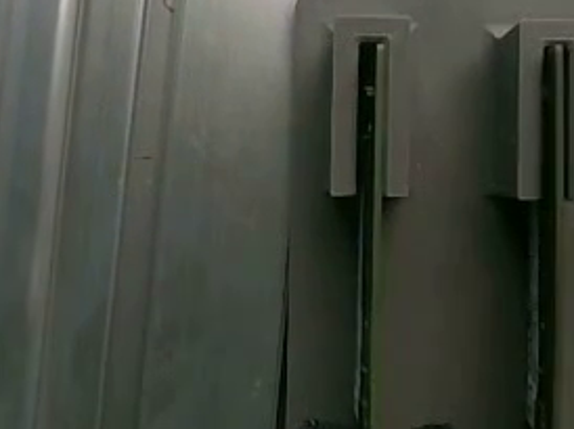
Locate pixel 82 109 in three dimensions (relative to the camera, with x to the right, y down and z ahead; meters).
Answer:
(-0.048, -0.025, 0.195)

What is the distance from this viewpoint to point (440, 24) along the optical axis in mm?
180

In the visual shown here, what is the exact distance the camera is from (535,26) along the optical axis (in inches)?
6.23

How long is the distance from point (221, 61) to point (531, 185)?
3.01 inches

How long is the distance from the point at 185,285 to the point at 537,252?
0.079 meters

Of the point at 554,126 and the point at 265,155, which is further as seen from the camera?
the point at 265,155

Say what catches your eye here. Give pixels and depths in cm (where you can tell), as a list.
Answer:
- nearer-to-edge ram (369, 254)
- grey holder plate (470, 319): 18.1 cm

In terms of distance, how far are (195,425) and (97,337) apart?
3.0 centimetres

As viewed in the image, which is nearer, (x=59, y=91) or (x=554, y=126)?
(x=554, y=126)

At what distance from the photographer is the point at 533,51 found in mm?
159

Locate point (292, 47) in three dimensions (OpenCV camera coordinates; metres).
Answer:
(0.001, -0.039, 0.188)

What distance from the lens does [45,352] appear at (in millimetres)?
198

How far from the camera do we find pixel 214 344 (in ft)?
0.635

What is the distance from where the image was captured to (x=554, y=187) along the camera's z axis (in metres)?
0.157

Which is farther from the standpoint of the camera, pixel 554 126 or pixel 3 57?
pixel 3 57

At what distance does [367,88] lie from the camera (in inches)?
6.31

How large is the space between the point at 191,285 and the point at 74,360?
3.3 centimetres

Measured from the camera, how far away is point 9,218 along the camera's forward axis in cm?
19.8
